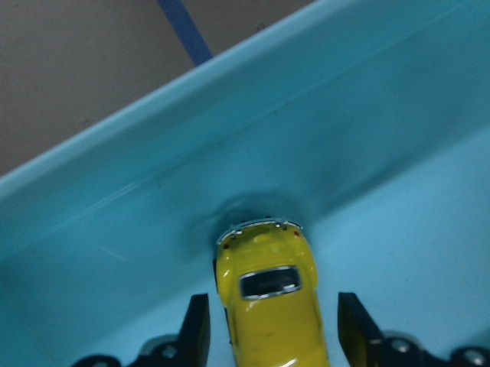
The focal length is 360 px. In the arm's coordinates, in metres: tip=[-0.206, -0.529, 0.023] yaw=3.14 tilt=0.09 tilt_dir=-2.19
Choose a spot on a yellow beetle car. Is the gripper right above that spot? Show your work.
Yellow beetle car: pixel (266, 271)
Where the gripper would land: (272, 311)
Error right in the image ≈ -0.004 m
Error up in the image ≈ 0.022 m
Image right, in the arm's axes = (cos(yaw), sin(yaw)) = (cos(3.14), sin(3.14)) = (-1.000, 0.002)
Image up, in the arm's axes = (-sin(yaw), cos(yaw)) = (-0.002, -1.000)
Move = error right × image right + error up × image up = -0.004 × (-1.000, 0.002) + 0.022 × (-0.002, -1.000) = (0.004, -0.022) m
Target = tip + move = (-0.206, -0.529) + (0.004, -0.022) = (-0.202, -0.551) m
Length of the move = √(0.004² + (-0.022)²) = 0.022 m
Lined up (within 0.02 m)? 0.022 ≥ 0.02, so no
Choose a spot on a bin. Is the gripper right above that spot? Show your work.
Bin: pixel (341, 121)
Where the gripper would land: (272, 311)
Error right in the image ≈ 0.038 m
Error up in the image ≈ 0.087 m
Image right, in the arm's axes = (cos(yaw), sin(yaw)) = (cos(3.14), sin(3.14)) = (-1.000, 0.002)
Image up, in the arm's axes = (-sin(yaw), cos(yaw)) = (-0.002, -1.000)
Move = error right × image right + error up × image up = 0.038 × (-1.000, 0.002) + 0.087 × (-0.002, -1.000) = (-0.038, -0.087) m
Target = tip + move = (-0.206, -0.529) + (-0.038, -0.087) = (-0.244, -0.616) m
Length of the move = √((-0.038)² + (-0.087)²) = 0.095 m
Lined up (within 0.02 m)? 0.095 ≥ 0.02, so no
